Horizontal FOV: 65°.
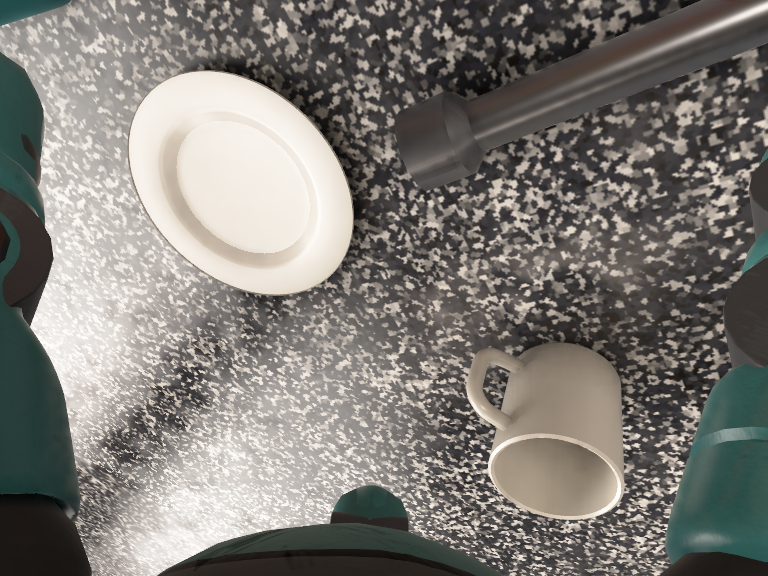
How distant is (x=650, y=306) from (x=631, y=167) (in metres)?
0.10

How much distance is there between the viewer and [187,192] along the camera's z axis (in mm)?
461

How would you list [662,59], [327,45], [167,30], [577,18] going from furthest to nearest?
1. [167,30]
2. [327,45]
3. [577,18]
4. [662,59]

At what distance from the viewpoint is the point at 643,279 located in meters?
0.39

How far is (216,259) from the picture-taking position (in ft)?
1.59

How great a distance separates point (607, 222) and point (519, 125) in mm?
100

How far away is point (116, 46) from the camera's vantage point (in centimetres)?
41.0

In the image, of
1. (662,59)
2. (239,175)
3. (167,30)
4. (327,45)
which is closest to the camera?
(662,59)

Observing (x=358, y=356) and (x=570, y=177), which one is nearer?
(x=570, y=177)

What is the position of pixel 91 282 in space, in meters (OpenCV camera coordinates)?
(-0.277, -0.005, 0.569)

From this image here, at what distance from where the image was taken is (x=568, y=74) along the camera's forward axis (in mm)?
303

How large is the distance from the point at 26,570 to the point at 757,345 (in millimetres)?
79

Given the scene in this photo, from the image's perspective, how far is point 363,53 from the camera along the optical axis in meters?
0.36

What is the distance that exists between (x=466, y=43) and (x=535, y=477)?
300 mm

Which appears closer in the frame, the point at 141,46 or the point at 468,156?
the point at 468,156

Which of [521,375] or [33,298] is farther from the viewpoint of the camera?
[521,375]

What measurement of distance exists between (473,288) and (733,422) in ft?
1.23

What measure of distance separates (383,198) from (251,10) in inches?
5.64

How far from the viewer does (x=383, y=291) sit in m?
0.47

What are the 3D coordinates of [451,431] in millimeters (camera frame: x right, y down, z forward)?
(61, 129, 538)

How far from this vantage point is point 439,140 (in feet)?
1.07

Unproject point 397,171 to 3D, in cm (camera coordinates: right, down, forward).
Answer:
(0.9, -7.8, 40.1)

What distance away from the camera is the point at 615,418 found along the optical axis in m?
0.40
